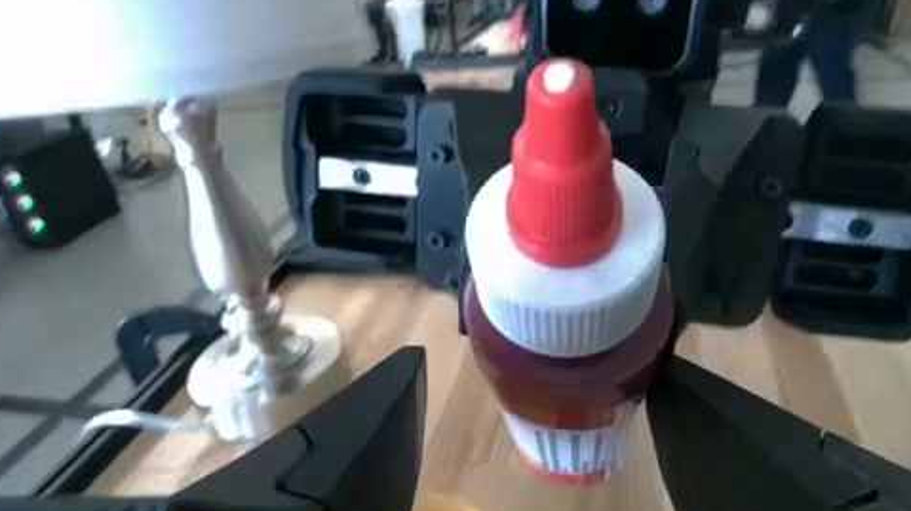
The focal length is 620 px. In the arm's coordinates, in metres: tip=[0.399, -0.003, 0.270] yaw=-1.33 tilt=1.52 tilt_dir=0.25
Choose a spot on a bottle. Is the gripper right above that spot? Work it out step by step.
Bottle: pixel (567, 295)
Where the gripper would land: (552, 438)
Error right in the picture ≈ 0.002 m
Error up in the picture ≈ -0.022 m, after correcting for the viewing angle (in raw pixels, the point is above the landing spot)
Picture right, in the arm's axes = (cos(yaw), sin(yaw)) = (cos(-1.33), sin(-1.33)) = (0.238, -0.971)
Picture up, in the arm's axes = (-sin(yaw), cos(yaw)) = (0.971, 0.238)
Move = error right * picture right + error up * picture up = 0.002 * (0.238, -0.971) + (-0.022) * (0.971, 0.238) = (-0.021, -0.007) m
Goal = tip + move = (0.399, -0.003) + (-0.021, -0.007) = (0.378, -0.010) m
Distance to move = sqrt((-0.021)^2 + (-0.007)^2) = 0.022 m
Lined up (within 0.02 m)? 0.022 >= 0.02, so no
